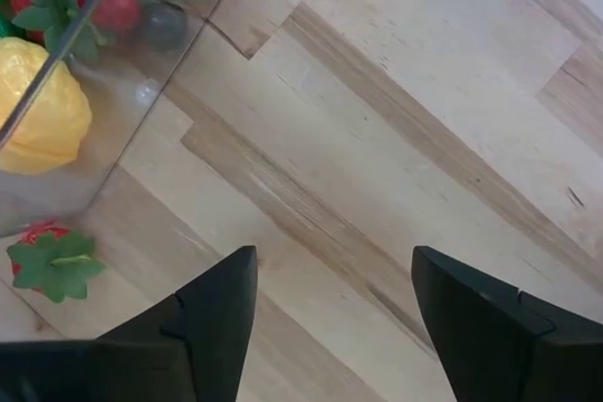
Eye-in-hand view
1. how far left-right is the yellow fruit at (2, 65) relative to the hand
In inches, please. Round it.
5 inches left, approximately.
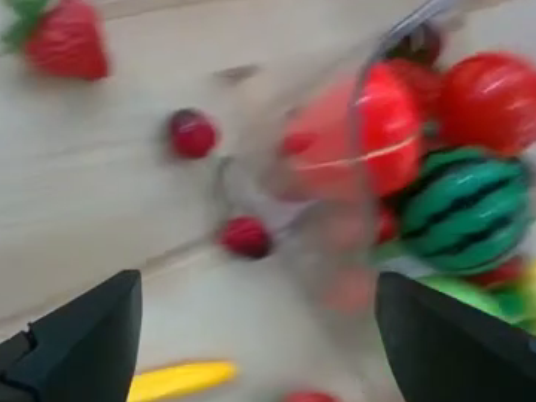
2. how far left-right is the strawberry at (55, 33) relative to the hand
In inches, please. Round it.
3 inches left, approximately.
